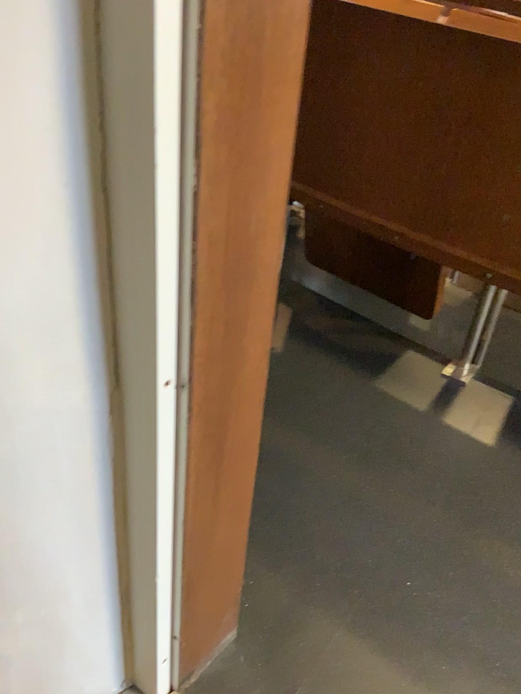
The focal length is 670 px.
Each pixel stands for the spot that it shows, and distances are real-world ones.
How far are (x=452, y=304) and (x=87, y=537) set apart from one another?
1970 mm

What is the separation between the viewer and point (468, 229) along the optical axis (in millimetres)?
1335

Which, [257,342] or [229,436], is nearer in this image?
[257,342]

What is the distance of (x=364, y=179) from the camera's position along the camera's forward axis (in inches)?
57.1

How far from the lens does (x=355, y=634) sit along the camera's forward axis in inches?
37.7

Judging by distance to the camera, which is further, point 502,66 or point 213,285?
point 502,66

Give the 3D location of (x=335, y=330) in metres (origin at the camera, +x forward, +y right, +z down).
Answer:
(1.64, 0.19, -0.04)

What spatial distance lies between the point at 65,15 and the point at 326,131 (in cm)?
112

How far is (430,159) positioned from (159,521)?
0.94 meters

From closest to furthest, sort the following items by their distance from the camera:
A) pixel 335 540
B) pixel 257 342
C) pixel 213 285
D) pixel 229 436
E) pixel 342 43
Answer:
pixel 213 285, pixel 257 342, pixel 229 436, pixel 335 540, pixel 342 43

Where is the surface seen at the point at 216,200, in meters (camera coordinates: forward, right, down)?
(0.49, -0.03, -0.11)

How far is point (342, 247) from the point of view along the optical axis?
171cm

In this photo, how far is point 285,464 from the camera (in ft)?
4.02

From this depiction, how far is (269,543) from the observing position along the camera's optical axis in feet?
3.53

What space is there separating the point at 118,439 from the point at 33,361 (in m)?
0.12

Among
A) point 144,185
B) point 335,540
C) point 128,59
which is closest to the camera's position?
point 128,59

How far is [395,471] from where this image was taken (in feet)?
4.09

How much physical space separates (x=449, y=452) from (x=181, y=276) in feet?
3.08

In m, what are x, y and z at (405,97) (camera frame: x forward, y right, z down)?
(1.29, 0.28, -0.48)

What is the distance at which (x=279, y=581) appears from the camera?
1.02 metres

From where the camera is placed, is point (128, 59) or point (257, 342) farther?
point (257, 342)

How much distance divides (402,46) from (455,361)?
72 centimetres

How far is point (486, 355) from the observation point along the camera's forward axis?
204cm
